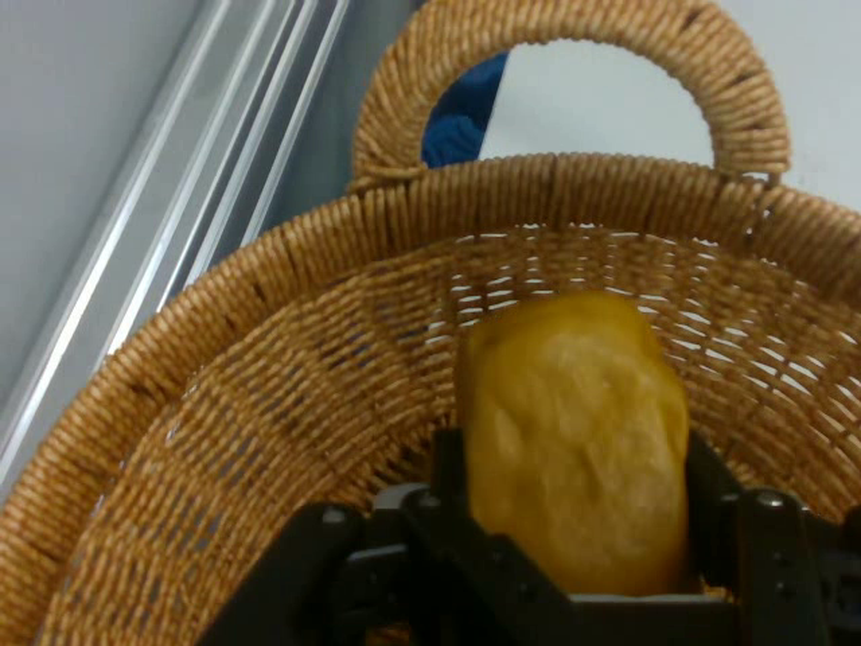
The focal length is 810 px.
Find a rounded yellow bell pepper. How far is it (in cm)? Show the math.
Pixel: (579, 431)
Edge pixels: (464, 443), (686, 443)
Apparent size = 686 - 464 = 222 px
Actual size ≈ 4.2 cm
Depth = focal length · actual size / apparent size = 810 · 4.2 / 222 = 15.3 cm
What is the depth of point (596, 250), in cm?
22.9
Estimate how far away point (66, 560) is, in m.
0.206
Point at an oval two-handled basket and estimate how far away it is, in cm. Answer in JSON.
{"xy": [271, 338], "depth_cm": 23.5}
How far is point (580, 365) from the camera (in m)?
0.157
